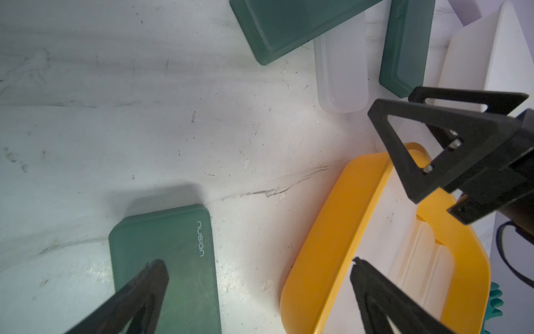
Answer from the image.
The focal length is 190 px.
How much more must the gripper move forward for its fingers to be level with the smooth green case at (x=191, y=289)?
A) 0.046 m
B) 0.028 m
B
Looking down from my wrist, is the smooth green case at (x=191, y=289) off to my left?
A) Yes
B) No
A
